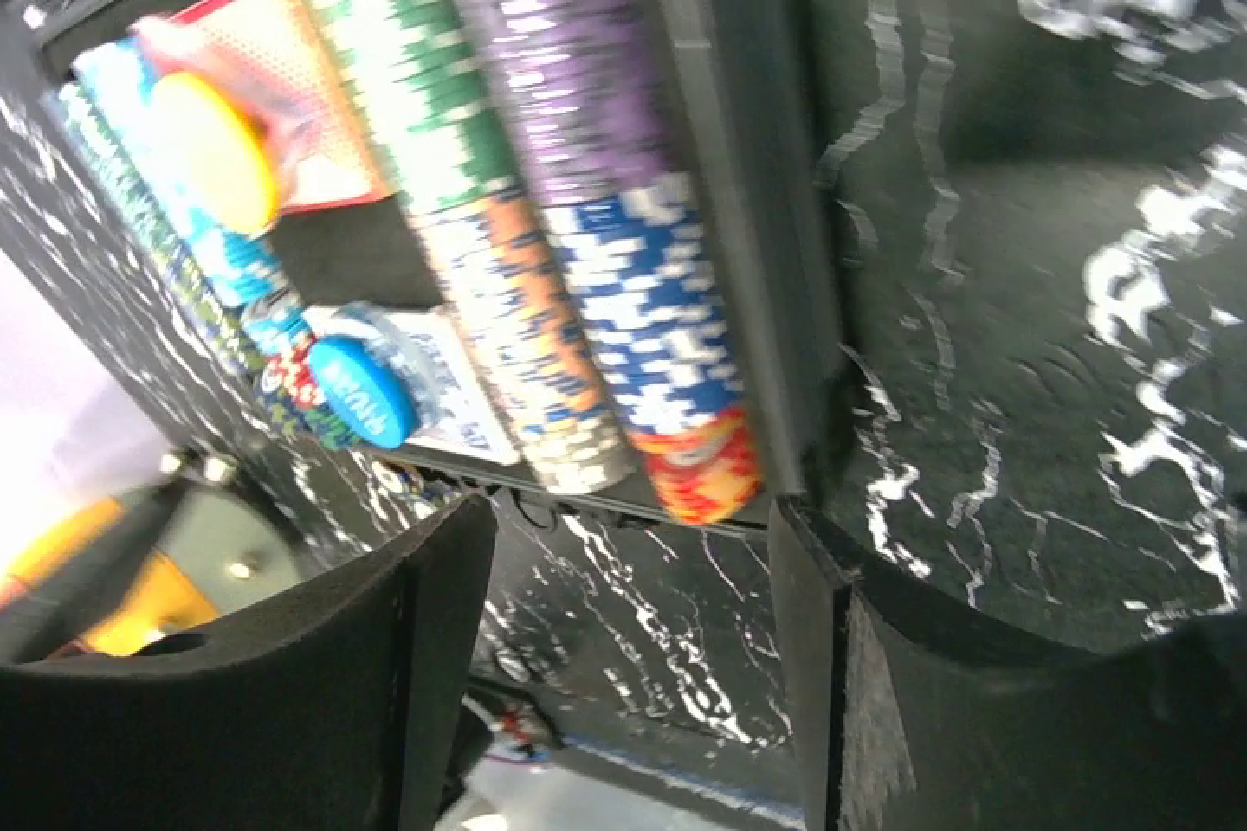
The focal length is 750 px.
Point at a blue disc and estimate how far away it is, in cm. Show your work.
Position in the image: (364, 390)
Endpoints: (315, 344), (408, 437)
Apparent span = √((408 - 315)² + (437 - 344)²) = 132 px
Real span ≈ 4.9 cm
Depth = focal length × real span / apparent span = 750 × 4.9 / 132 = 27.8 cm
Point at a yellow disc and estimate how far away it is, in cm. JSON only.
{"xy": [212, 134], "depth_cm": 23.1}
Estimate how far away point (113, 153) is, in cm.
30.7
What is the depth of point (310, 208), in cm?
25.3
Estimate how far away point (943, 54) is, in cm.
18.0
